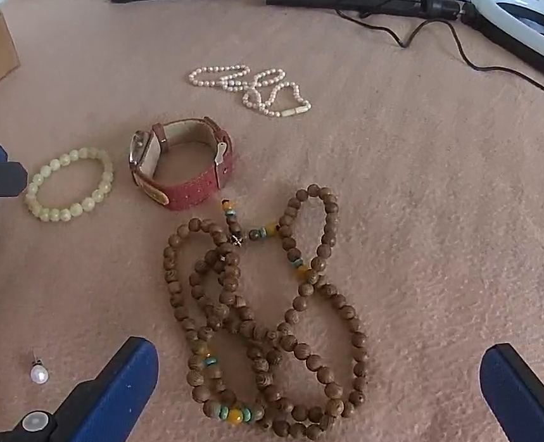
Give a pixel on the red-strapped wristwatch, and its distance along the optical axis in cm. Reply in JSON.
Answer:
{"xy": [185, 161], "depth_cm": 22.8}

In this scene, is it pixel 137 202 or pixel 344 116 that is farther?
pixel 344 116

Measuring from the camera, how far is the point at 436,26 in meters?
0.349

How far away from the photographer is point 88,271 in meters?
0.184

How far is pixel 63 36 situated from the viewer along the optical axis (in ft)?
1.187

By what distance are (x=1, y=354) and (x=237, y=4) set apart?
38.4cm

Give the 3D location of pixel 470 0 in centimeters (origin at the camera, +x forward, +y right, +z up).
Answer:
(36.9, 23.1, 27.0)

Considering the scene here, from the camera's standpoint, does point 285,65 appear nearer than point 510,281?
No

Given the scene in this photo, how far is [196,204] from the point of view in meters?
0.206

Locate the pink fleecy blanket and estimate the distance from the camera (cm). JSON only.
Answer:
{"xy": [439, 230], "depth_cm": 19.2}

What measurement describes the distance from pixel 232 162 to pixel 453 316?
14.7 cm

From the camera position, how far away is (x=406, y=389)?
146 mm

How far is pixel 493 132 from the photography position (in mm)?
243

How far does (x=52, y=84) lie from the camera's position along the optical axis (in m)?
0.297

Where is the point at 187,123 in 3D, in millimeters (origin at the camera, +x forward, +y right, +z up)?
(226, -51, 58)

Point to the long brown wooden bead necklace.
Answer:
[272,334]

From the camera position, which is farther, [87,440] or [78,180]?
[78,180]

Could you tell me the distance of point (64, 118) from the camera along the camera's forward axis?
263 millimetres

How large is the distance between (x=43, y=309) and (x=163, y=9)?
350 millimetres

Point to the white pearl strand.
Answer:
[248, 88]

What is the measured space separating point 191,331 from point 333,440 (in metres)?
0.075
